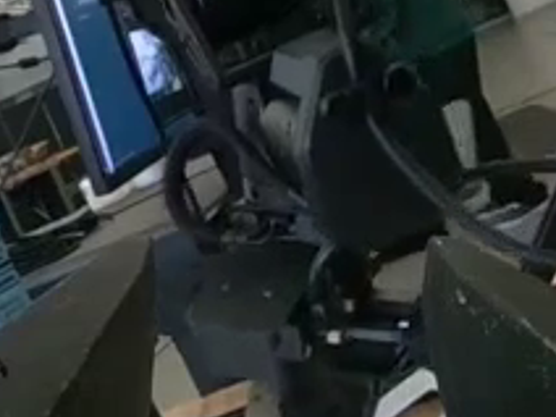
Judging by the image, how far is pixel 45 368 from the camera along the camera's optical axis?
7.0 centimetres

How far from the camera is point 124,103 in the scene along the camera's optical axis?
97.4cm

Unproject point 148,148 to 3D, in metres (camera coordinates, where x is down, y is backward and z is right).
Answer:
(-0.073, -1.010, -0.157)

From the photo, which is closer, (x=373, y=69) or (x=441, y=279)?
(x=441, y=279)

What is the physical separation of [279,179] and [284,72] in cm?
5.7

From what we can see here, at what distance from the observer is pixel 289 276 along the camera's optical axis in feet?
1.213

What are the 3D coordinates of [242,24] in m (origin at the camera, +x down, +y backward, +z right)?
(-0.079, -0.361, -0.016)

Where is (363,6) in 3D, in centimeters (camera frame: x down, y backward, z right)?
(-8.5, -35.5, 3.5)

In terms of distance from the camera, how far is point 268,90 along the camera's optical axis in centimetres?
35.5

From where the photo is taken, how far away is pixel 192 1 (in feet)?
1.171

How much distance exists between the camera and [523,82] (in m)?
4.610

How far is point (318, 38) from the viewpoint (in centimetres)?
33.7

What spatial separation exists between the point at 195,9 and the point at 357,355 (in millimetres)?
170

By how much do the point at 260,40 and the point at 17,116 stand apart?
16.226 feet

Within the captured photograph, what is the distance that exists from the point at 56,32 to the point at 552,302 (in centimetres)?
86.2

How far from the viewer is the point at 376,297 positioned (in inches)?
15.40

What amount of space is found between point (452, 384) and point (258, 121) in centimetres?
27.1

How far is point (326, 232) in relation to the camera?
12.73 inches

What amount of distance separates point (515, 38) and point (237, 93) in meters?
4.896
